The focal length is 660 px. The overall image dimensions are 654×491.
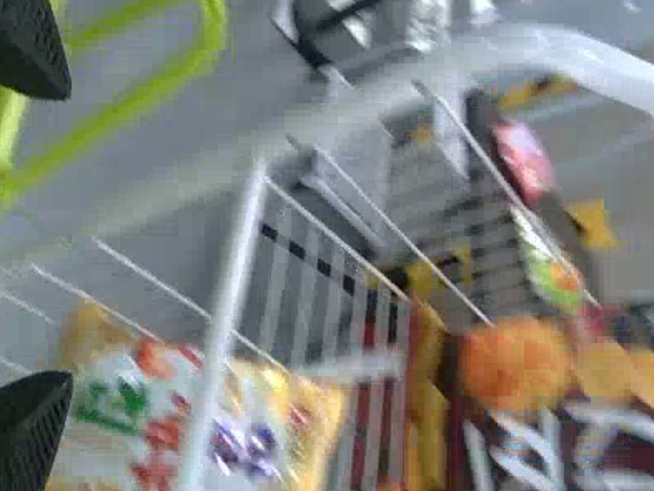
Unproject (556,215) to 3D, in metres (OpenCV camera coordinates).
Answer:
(0.492, -0.065, 1.409)

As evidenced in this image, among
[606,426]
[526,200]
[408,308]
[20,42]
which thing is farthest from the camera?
[526,200]

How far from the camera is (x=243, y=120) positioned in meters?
1.788

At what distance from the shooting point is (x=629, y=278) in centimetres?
166.0

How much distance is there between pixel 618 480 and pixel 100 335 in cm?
38.0

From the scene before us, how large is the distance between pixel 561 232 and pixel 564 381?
111.4 cm

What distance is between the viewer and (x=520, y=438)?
356mm

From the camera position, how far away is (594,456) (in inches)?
13.66

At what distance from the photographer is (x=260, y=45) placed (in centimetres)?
193.2

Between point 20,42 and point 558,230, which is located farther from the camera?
point 558,230

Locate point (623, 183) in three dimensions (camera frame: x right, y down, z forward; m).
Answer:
(0.776, -0.162, 1.720)

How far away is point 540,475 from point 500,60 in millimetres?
216

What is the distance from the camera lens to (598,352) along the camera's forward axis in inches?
14.49

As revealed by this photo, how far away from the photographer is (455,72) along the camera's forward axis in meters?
0.293

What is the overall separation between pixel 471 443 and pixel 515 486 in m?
0.031

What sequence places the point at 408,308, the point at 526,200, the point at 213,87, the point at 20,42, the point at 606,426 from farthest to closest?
the point at 213,87, the point at 526,200, the point at 408,308, the point at 606,426, the point at 20,42

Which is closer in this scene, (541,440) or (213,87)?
(541,440)

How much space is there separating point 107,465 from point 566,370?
0.318 m

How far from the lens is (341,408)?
1.838 ft

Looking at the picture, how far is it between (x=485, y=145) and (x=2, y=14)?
1.206 m

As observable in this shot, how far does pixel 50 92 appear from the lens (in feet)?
0.531

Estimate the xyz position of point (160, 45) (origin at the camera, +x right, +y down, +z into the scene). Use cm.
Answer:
(-41.4, -49.9, 161.7)

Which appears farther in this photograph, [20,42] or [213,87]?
[213,87]
